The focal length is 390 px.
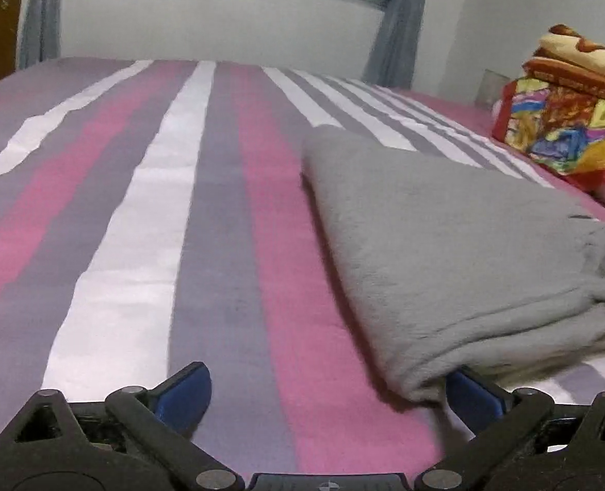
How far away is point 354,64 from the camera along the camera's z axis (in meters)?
1.887

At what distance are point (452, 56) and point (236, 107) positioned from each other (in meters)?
1.920

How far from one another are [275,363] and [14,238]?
19.1cm

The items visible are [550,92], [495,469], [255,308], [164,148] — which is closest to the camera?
[495,469]

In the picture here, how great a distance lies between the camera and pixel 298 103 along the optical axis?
2.257ft

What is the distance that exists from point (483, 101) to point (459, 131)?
1.050 meters

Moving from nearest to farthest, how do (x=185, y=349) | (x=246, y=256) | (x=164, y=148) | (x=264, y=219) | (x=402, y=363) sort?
(x=402, y=363)
(x=185, y=349)
(x=246, y=256)
(x=264, y=219)
(x=164, y=148)

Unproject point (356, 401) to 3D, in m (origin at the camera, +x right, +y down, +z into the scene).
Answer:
(0.023, 0.068, 0.158)

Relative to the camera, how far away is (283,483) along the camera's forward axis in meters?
0.059

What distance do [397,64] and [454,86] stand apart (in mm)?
400

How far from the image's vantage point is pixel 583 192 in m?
0.692

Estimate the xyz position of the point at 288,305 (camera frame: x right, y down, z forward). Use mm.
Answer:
(-8, 32, 204)

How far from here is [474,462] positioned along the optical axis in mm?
61

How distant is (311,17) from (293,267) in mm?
1885

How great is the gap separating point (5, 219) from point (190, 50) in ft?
5.582

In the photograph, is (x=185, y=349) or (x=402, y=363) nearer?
(x=402, y=363)

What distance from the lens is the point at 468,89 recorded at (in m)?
1.871

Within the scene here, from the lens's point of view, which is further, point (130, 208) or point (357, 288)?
point (130, 208)

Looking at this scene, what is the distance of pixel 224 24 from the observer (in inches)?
63.30

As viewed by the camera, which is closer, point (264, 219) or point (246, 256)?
point (246, 256)

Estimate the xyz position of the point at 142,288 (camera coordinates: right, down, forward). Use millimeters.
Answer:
(-86, 22, 193)

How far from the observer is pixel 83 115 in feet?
1.537

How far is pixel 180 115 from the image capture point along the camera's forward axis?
500 millimetres
